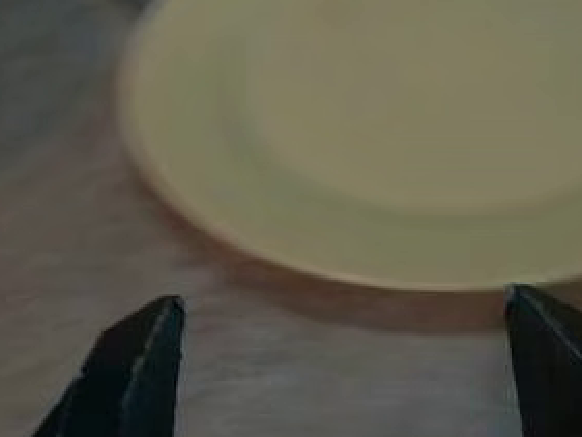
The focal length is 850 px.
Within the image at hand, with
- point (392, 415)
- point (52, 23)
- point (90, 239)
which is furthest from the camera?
point (52, 23)

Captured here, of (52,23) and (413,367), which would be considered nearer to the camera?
(413,367)

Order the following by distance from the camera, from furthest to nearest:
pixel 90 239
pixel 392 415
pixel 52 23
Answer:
1. pixel 52 23
2. pixel 90 239
3. pixel 392 415

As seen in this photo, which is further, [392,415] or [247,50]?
[247,50]

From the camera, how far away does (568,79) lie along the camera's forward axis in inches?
10.26

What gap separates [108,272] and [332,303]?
67 mm

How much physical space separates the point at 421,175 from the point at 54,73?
163 mm

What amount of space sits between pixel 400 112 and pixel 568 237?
0.247 ft

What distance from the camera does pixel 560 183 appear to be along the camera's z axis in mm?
229

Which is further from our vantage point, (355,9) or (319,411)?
(355,9)

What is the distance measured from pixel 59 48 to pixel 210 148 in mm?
119

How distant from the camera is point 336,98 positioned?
0.902 ft

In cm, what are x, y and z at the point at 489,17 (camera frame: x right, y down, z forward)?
(6.8, -6.9, 29.1)

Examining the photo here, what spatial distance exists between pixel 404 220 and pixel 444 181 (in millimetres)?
19

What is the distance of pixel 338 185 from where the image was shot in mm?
244

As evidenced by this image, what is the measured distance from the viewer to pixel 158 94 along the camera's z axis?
280 millimetres

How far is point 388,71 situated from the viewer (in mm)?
281

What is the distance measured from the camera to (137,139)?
0.262 meters

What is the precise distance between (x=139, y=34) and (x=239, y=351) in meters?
0.136

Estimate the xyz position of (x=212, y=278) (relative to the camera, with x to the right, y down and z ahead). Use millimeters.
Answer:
(-22, 17, 239)

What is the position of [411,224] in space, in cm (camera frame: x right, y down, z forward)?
(3.2, 0.1, 22.7)

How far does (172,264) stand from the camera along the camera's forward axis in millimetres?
245

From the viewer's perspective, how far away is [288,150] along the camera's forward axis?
0.851ft
